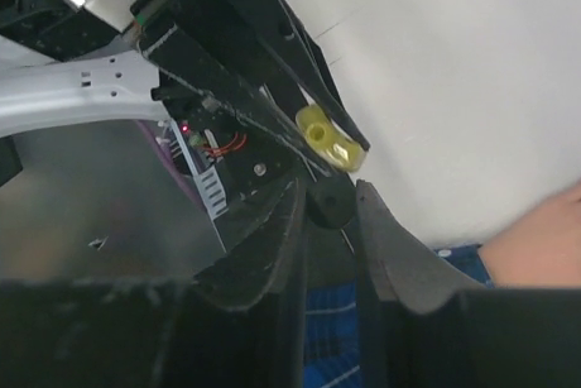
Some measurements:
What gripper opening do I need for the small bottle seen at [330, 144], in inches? approximately 0.7 in
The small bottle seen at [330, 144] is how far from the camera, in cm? approximately 25.7 cm
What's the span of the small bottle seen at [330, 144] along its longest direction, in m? approximately 0.044 m
